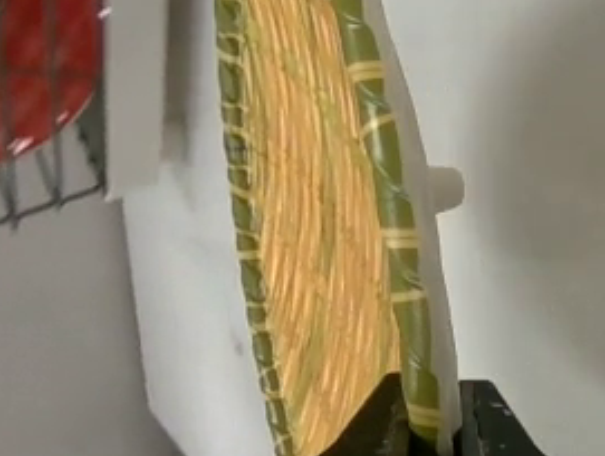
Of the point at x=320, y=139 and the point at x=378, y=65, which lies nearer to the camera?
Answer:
the point at x=378, y=65
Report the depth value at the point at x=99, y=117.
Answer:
21.5 in
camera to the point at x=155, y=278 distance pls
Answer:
28.1 in
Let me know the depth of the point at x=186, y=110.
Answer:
22.5 in
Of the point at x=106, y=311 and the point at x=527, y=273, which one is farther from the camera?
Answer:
the point at x=106, y=311
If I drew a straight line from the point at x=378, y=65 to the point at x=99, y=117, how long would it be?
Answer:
17.6 in
